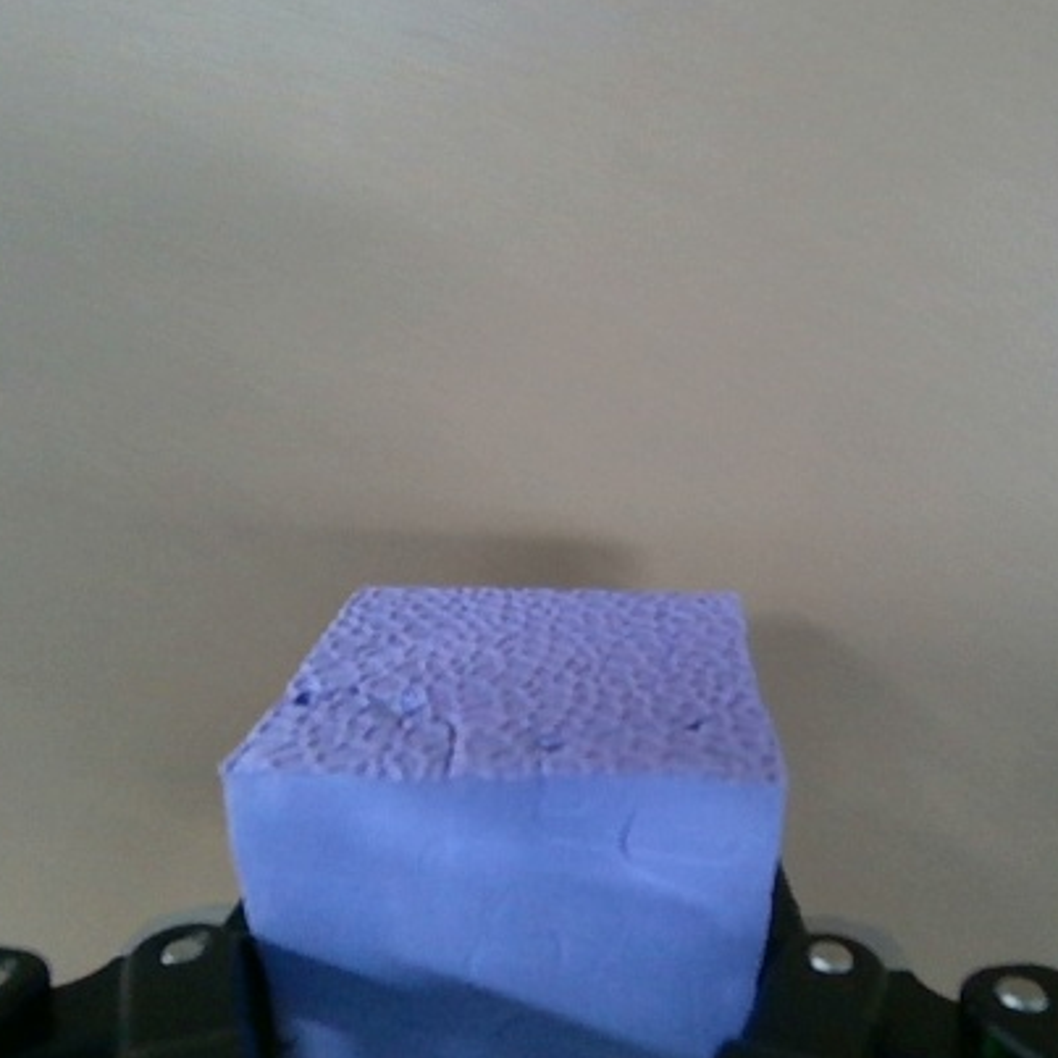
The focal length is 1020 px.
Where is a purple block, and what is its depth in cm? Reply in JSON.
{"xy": [505, 802], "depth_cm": 10.5}
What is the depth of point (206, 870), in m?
0.216
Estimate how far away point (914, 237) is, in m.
0.181
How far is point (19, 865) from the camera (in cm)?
22.0
